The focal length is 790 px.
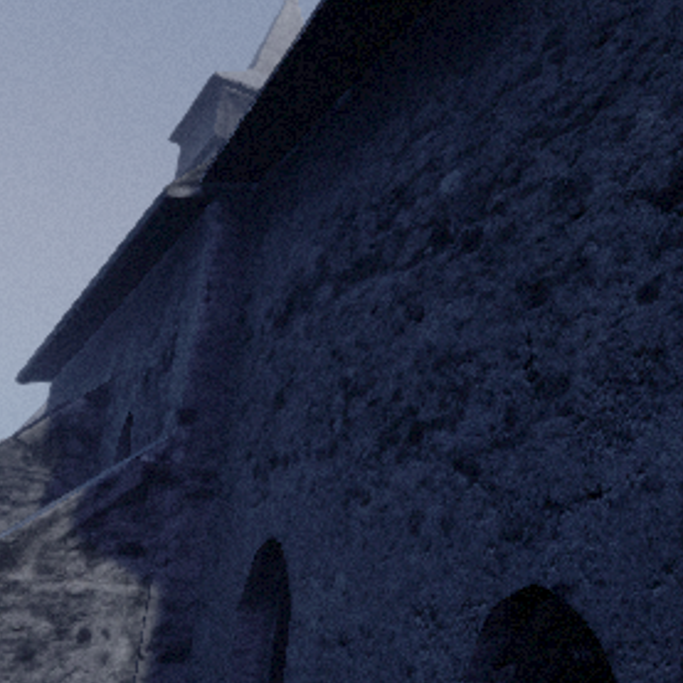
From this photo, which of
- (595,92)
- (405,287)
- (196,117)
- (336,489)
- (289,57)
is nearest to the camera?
(595,92)

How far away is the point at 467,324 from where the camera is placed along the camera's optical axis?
359cm

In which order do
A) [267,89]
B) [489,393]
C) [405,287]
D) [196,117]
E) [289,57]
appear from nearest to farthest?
[489,393] → [405,287] → [289,57] → [267,89] → [196,117]

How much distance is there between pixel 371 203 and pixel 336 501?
5.95 feet

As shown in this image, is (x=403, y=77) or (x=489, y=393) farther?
(x=403, y=77)

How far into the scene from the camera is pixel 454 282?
3.77 meters

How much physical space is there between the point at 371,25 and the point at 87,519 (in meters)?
4.28

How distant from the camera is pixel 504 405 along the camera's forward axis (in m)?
3.20

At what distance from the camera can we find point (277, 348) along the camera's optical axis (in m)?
6.06

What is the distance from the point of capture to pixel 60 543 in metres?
6.45

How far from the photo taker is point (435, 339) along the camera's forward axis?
385 cm

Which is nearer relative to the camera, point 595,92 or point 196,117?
point 595,92

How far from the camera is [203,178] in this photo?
725 centimetres

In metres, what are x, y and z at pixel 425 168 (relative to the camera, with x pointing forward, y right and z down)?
(4.30, 0.48, -0.95)

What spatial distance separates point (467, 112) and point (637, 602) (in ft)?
8.47

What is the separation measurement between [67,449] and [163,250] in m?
3.23

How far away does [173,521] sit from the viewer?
6.73 metres

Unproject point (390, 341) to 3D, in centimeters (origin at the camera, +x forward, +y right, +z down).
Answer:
(430, 29, 0)

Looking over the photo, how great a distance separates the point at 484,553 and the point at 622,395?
959 mm

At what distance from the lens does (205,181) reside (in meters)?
7.32

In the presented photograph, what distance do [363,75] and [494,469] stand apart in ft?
10.9

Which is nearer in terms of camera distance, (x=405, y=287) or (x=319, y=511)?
(x=405, y=287)

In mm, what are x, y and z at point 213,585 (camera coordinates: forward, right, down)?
(6380, -936, 1874)
